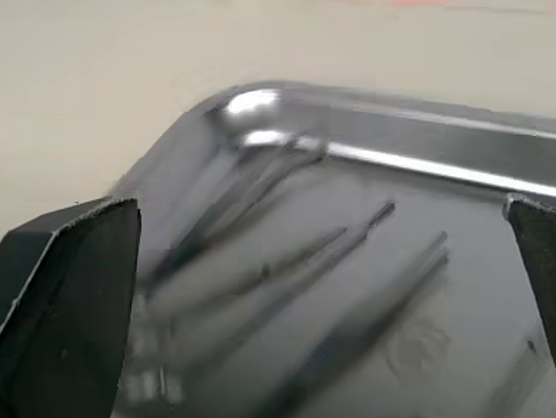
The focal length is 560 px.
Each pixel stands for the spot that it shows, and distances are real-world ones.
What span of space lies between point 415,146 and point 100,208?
0.205 m

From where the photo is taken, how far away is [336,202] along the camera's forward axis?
0.891ft

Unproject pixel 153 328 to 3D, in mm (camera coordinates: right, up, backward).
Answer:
(-52, -50, -236)

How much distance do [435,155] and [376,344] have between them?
9.5 cm

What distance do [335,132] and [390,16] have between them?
159 millimetres

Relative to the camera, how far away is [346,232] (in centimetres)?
25.8

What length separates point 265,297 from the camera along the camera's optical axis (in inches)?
9.46

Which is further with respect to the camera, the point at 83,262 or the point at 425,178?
the point at 425,178

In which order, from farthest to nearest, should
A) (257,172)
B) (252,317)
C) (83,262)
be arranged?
(257,172), (252,317), (83,262)

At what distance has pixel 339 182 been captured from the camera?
0.917 ft

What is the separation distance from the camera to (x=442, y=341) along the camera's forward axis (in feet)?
0.695

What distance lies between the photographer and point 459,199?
255 mm

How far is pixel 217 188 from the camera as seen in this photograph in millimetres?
289

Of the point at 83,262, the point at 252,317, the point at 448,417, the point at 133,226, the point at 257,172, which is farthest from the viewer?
the point at 257,172

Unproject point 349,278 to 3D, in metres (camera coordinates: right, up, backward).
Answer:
(0.030, -0.029, -0.240)

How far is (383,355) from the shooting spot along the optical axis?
211 millimetres

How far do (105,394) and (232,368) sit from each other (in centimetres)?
14.2

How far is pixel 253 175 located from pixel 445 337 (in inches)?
5.07

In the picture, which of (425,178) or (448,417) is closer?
(448,417)

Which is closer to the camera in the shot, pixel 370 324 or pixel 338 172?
pixel 370 324

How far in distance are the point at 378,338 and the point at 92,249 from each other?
0.526 feet

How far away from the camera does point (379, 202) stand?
10.47 inches

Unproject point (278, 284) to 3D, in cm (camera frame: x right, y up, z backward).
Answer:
(0.0, -3.2, -24.4)
